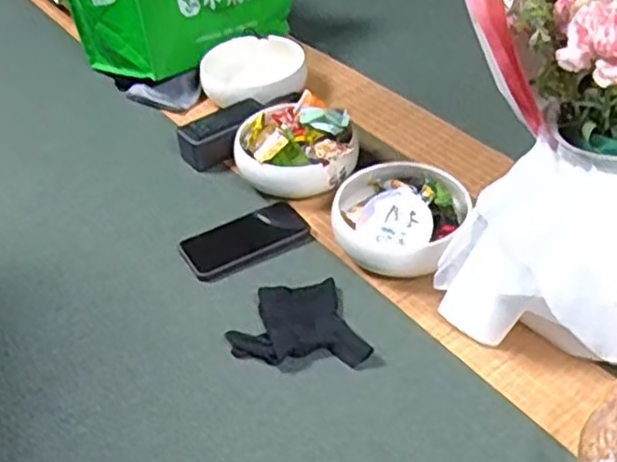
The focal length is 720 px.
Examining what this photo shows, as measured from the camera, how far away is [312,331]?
0.747 meters

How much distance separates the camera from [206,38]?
1124 mm

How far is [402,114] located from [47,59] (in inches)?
25.10

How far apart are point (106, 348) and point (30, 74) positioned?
665mm

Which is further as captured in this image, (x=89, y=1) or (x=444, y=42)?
(x=444, y=42)

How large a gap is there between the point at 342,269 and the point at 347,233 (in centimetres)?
4.4

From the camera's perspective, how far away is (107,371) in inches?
28.87

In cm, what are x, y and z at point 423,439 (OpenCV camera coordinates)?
(10.7, 19.3, 66.6)

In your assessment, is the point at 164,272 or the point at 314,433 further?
the point at 164,272

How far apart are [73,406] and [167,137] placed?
47.3cm

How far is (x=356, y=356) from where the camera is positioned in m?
0.733

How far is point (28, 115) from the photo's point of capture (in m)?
1.112

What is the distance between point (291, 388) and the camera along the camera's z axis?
2.311 ft

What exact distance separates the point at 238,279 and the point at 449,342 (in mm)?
245

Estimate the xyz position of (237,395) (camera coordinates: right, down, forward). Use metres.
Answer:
(-0.068, 0.159, 0.698)

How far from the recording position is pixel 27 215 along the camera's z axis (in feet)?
3.128

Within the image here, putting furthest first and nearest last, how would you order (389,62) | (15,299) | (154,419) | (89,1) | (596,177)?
1. (389,62)
2. (89,1)
3. (15,299)
4. (154,419)
5. (596,177)

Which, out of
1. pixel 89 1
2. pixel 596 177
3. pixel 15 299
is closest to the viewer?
pixel 596 177

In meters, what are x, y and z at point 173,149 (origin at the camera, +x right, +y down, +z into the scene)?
(-0.194, -0.118, 1.036)

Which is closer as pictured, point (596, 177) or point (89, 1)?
point (596, 177)

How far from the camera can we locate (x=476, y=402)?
692 millimetres

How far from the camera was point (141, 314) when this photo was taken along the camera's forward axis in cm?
78.8

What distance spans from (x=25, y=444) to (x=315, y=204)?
42.5 cm
